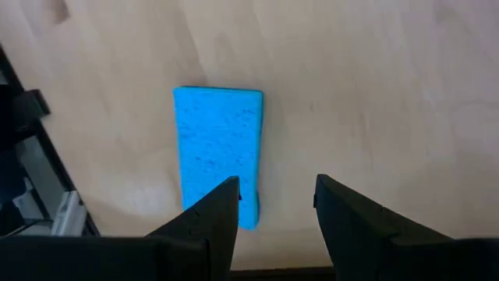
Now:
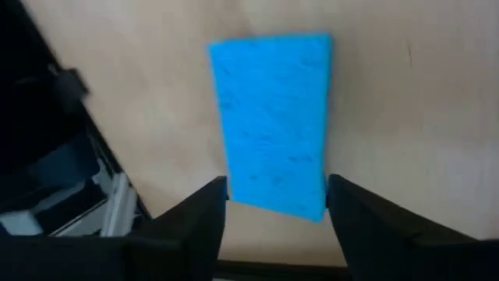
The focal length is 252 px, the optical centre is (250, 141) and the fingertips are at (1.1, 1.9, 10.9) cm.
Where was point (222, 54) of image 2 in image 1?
[183, 95]
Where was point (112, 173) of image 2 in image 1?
[61, 191]
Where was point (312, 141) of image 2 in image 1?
[248, 167]
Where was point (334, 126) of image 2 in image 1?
[263, 158]
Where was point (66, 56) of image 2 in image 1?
[29, 80]
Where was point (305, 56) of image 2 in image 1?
[244, 105]
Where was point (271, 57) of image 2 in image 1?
[220, 103]
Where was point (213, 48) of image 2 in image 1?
[176, 90]
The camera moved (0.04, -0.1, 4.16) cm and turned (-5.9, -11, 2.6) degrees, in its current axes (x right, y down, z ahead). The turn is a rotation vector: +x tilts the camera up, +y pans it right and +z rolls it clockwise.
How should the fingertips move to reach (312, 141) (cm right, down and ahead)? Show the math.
Match in image 1: (248, 167)
Lens distortion: small
Without the rotation = (248, 167) rotated by (5.9, 11, -2.6) degrees = (297, 140)
Shift in x = 297 - 312 = -15 px
Pixels from centre = 297 - 250 = 47 px
Depth = (focal length * move right - pixels from centre * move ahead) / shift = (252 * 0.04 - 47 * 4.16) / (-15) = (10.08 - 195.52) / (-15) = -185.44 / (-15) = 12.4 cm
Right of the camera = (x - centre x) * depth / focal length = (312 - 250) * 12.4 / 252 = 3.1 cm
Down from the camera = (y - centre y) * depth / focal length = (141 - 141) * 12.4 / 252 = 0.0 cm
Offset = (right, down, depth) - fingertips = (3.1, 0.0, 12.4) - (1.1, 1.9, 10.9) = (2.0, -1.9, 1.5) cm
Between the fingers? no
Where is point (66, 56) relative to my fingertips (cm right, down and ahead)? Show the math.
Match in image 1: (29, 80)
Lens distortion: small
Without the rotation = (29, 80) rotated by (5.9, 11, -2.6) degrees = (96, 70)
Shift in x = 96 - 66 = 30 px
Pixels from centre = 96 - 250 = -154 px
Depth = (focal length * move right - pixels from centre * move ahead) / shift = (252 * 0.04 - (-154) * 4.16) / 30 = (10.08 - (-640.64)) / 30 = 650.72 / 30 = 21.7 cm
Right of the camera: about -16.1 cm
Down from the camera: about -7.4 cm
Offset = (right, down, depth) - fingertips = (-16.1, -7.4, 21.7) - (1.1, 1.9, 10.9) = (-17.2, -9.3, 10.8) cm
Between the fingers? no
